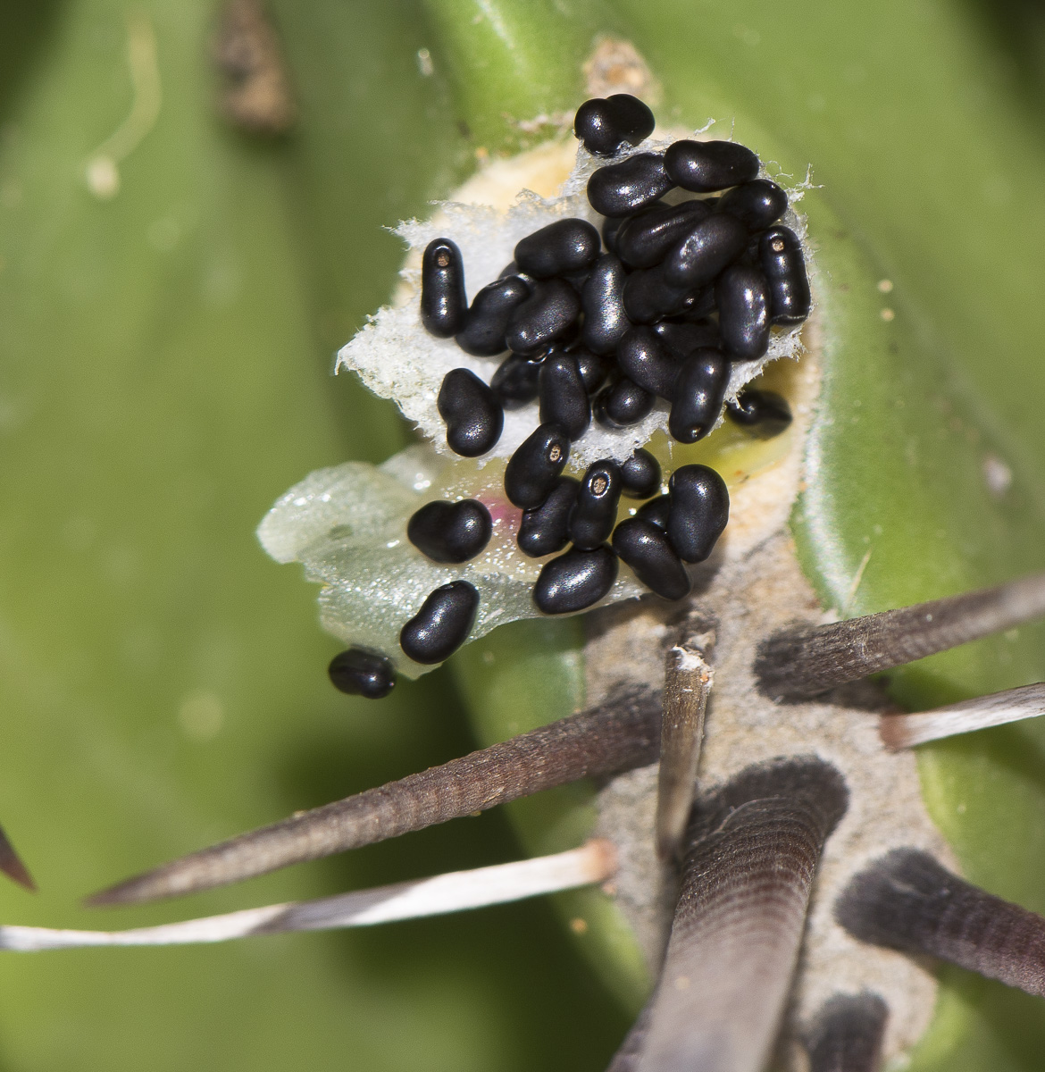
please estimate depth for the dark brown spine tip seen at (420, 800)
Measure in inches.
1.4 inches

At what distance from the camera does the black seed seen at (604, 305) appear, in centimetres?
4.0 centimetres

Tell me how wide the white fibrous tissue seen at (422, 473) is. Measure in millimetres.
9 millimetres

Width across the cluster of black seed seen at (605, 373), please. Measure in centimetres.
0.9 centimetres

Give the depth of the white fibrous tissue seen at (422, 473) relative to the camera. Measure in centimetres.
4.4 centimetres

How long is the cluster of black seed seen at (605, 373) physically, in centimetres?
1.5 centimetres

